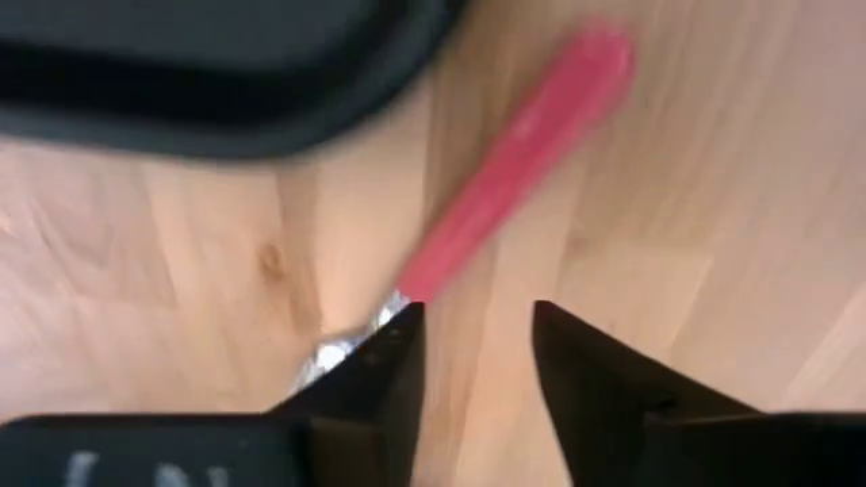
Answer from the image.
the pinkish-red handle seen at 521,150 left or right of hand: Right
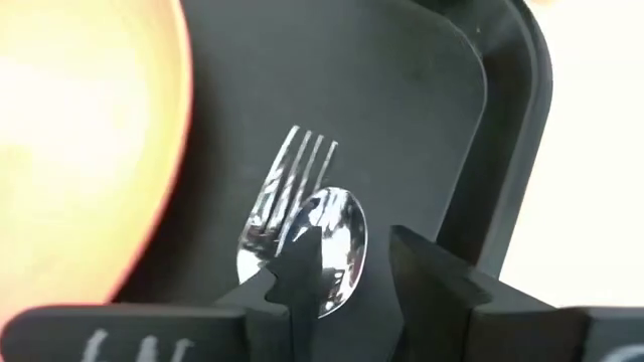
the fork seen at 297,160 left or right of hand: Left
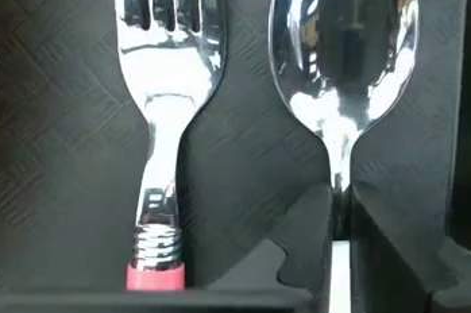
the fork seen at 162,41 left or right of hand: Left
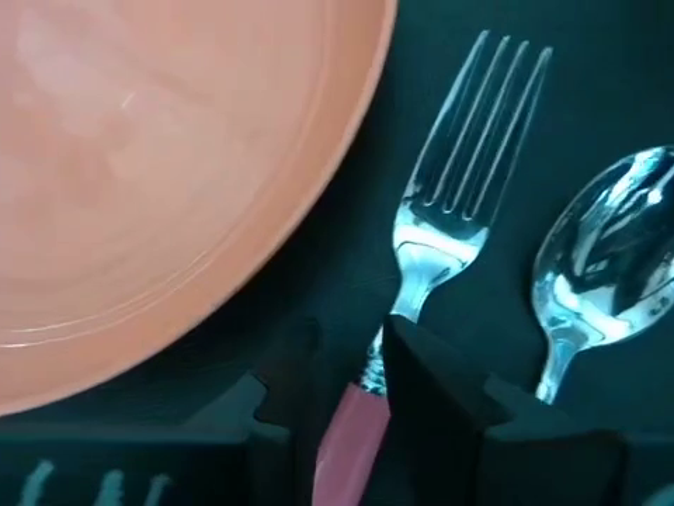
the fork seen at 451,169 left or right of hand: Right
